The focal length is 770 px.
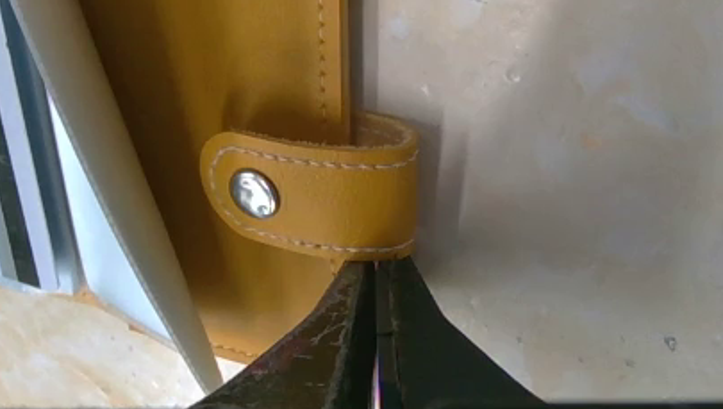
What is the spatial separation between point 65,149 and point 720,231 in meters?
0.129

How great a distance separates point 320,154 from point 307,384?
5.3 cm

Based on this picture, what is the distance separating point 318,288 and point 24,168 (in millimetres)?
71

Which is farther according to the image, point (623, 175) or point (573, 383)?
point (573, 383)

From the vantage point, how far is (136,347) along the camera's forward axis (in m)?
0.202

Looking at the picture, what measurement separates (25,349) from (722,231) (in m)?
0.187

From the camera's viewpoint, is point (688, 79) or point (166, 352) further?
point (166, 352)

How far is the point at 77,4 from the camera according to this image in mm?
150

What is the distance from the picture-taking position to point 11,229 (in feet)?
0.598

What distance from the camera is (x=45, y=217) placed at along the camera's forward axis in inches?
6.90

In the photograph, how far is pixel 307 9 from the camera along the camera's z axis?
0.131 meters

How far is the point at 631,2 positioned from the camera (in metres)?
0.112

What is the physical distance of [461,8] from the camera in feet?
0.409

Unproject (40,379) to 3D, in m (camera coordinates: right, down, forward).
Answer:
(-0.091, 0.049, 0.227)

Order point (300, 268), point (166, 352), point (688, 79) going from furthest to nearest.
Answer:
point (166, 352), point (300, 268), point (688, 79)

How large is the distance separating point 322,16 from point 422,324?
5.7 centimetres

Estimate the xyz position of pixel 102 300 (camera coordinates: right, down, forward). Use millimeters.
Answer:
(-60, 22, 186)

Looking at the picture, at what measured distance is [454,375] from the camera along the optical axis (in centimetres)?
8.6

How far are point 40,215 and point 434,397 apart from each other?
0.125 meters

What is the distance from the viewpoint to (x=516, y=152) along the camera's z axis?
13.1cm

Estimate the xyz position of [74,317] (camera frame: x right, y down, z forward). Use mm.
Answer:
(-75, 29, 208)

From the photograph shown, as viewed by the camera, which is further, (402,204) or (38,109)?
(38,109)

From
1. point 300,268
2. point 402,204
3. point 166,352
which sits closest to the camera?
point 402,204
